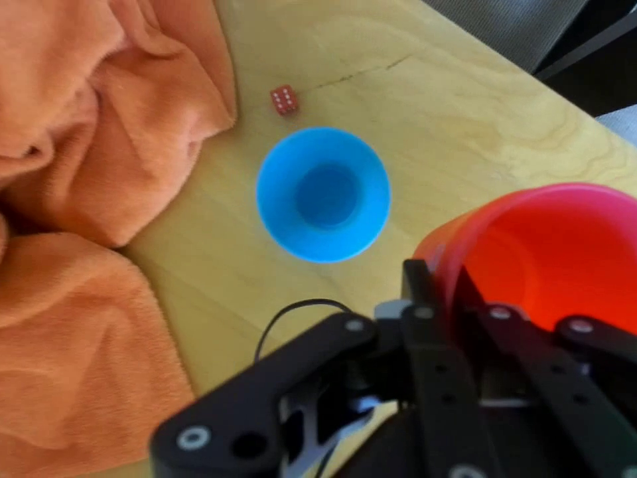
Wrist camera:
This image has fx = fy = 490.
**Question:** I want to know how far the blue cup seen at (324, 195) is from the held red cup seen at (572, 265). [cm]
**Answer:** 19.5 centimetres

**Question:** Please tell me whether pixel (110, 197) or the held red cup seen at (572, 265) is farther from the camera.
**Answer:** pixel (110, 197)

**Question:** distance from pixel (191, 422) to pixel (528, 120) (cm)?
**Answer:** 33.4 centimetres

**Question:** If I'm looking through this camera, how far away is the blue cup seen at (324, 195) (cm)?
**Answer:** 35.8 centimetres

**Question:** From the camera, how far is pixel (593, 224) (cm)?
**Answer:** 17.7 centimetres

